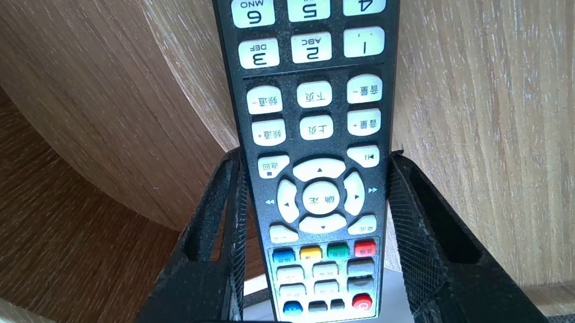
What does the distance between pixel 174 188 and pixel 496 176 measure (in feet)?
0.701

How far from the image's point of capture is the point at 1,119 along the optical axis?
8.31 inches

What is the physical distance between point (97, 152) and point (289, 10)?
0.208 metres

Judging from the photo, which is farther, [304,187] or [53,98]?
[53,98]

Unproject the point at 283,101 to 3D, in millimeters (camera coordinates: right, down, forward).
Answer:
(-2, -18, 102)

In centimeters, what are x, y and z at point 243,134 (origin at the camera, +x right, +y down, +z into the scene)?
(-1.4, -0.8, 10.7)

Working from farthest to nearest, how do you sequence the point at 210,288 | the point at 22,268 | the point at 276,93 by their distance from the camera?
the point at 22,268, the point at 276,93, the point at 210,288

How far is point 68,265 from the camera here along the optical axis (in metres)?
0.202

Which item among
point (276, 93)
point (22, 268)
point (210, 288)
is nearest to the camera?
point (210, 288)

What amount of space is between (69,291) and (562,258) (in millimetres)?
279

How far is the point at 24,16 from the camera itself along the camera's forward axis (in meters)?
0.199

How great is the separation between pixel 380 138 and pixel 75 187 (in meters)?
0.229

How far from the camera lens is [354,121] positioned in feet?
0.345

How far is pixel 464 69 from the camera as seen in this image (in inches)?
4.82

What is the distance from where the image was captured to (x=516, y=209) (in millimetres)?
156

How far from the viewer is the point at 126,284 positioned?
0.720 ft

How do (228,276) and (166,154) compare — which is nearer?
(228,276)

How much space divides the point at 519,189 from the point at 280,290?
11.7 centimetres

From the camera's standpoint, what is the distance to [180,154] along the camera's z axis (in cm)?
24.6

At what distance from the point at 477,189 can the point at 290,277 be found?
9.3cm

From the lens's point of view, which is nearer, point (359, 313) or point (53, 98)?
point (359, 313)

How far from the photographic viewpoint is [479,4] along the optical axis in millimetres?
112

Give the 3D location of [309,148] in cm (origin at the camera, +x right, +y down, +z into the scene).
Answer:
(0.7, -0.4, 10.8)
